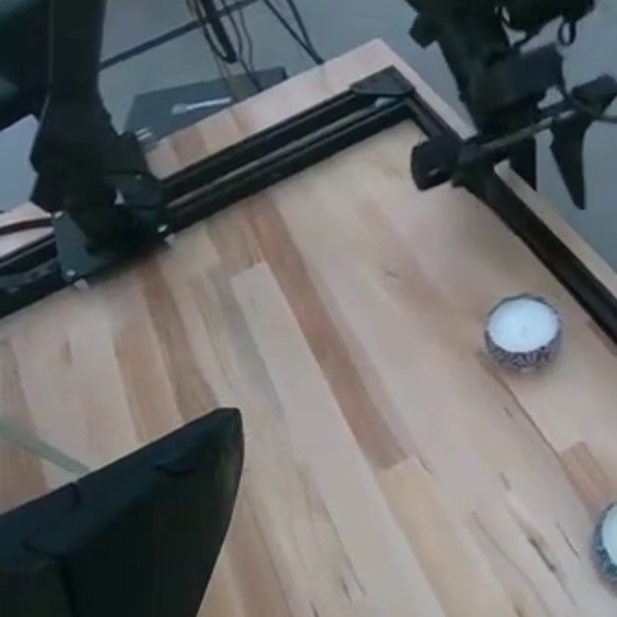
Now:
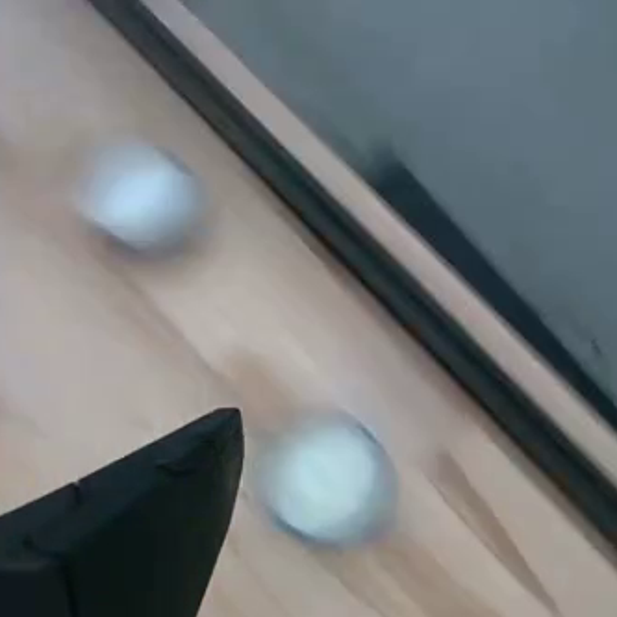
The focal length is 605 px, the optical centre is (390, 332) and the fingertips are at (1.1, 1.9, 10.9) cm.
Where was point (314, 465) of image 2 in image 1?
out of view
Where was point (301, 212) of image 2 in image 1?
out of view
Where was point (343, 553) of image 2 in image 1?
out of view
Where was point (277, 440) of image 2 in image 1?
[602, 513]
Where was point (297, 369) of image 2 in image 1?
out of view
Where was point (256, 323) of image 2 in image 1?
[592, 425]
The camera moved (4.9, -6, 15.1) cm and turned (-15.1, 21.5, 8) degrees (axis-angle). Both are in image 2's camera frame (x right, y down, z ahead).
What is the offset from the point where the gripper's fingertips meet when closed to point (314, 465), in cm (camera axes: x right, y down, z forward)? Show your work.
In image 1: out of view, so can't triangulate
Estimated depth ≈ 29.2 cm
Right of the camera = (x − centre x) × depth / focal length = (314 − 390) × 29.2 / 605 = -3.7 cm
Down from the camera = (y − centre y) × depth / focal length = (465 − 332) × 29.2 / 605 = 6.4 cm
From the fingertips = (right, down, depth) − fingertips = (-3.7, 6.4, 29.2) − (1.1, 1.9, 10.9) = (-4.8, 4.5, 18.3) cm
Between the fingers? no
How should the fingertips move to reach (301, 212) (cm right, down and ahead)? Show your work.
In image 1: out of view, so can't triangulate
Estimated depth ≈ 35.4 cm
Right of the camera = (x − centre x) × depth / focal length = (301 − 390) × 35.4 / 605 = -5.2 cm
Down from the camera = (y − centre y) × depth / focal length = (212 − 332) × 35.4 / 605 = -7.0 cm
From the fingertips = (right, down, depth) − fingertips = (-5.2, -7.0, 35.4) − (1.1, 1.9, 10.9) = (-6.3, -8.9, 24.5) cm
Between the fingers? no
